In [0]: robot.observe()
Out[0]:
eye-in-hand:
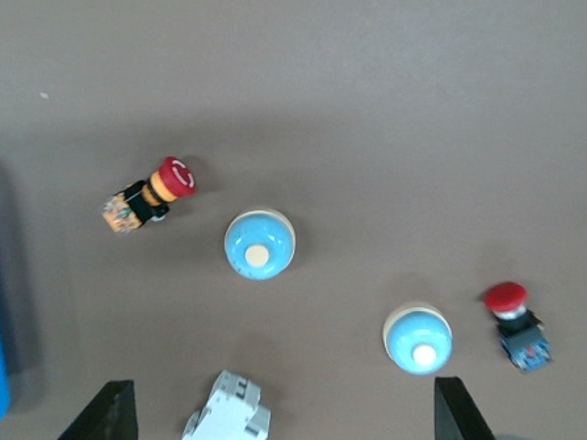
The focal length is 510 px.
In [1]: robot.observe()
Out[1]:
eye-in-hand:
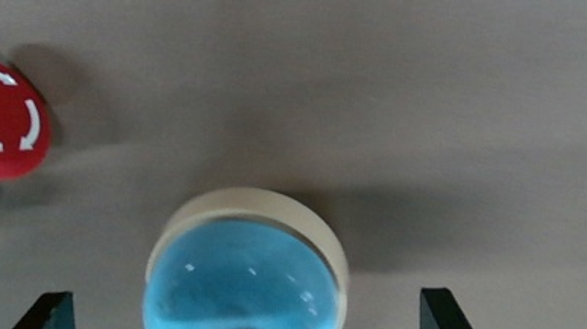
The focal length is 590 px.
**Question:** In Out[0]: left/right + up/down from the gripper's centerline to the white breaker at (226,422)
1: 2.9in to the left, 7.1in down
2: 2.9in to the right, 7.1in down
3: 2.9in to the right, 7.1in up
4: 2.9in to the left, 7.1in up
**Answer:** 1

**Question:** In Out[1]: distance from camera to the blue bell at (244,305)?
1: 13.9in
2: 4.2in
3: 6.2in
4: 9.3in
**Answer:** 3

